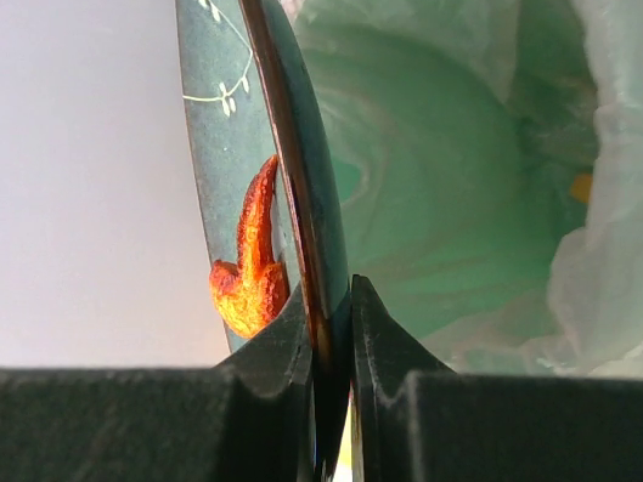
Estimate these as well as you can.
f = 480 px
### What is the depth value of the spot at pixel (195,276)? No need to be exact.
67 centimeters.

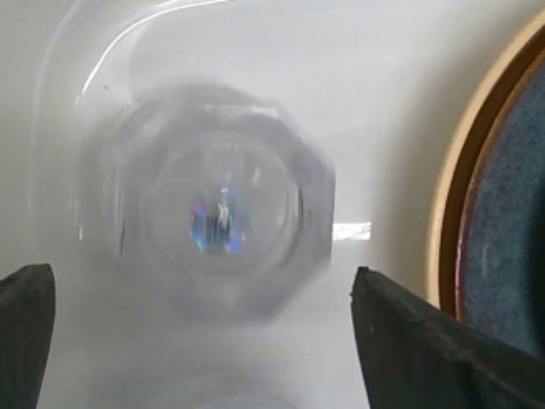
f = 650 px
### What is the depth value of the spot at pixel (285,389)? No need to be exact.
21 centimeters.

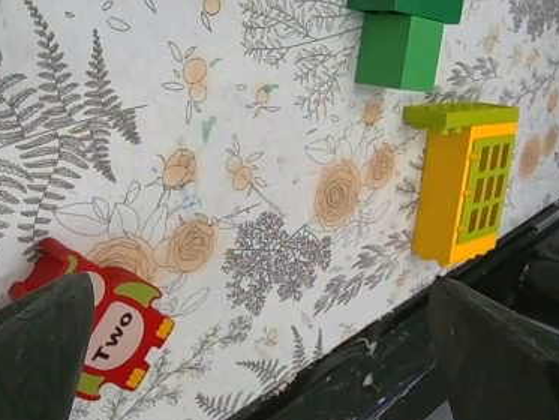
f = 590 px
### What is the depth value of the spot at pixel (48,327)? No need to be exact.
12 centimeters.

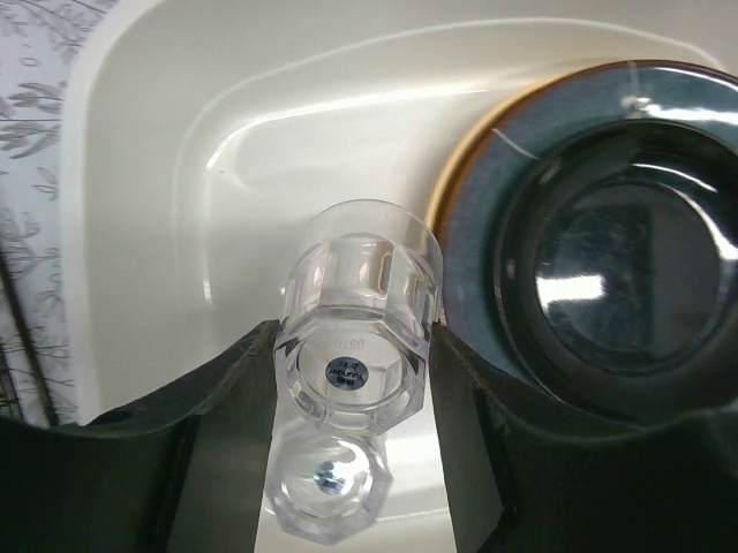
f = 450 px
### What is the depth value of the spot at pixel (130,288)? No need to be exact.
18 centimeters.

